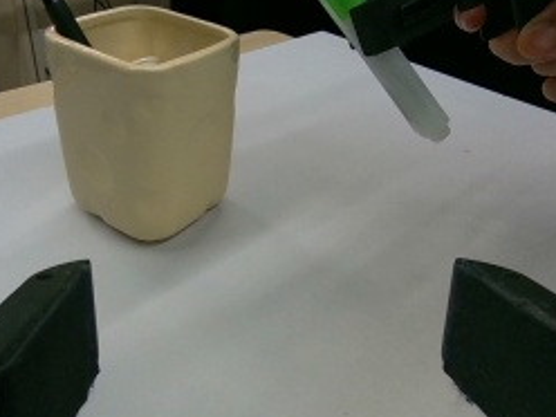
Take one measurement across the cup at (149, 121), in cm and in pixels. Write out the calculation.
Physical size ≈ 10.4 cm
Edge pixels: (59, 136), (234, 109)
Size in the image = √((234 - 59)² + (136 - 109)²) = 177 px
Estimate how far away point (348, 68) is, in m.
0.571
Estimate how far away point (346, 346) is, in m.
0.257
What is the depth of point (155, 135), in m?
0.255
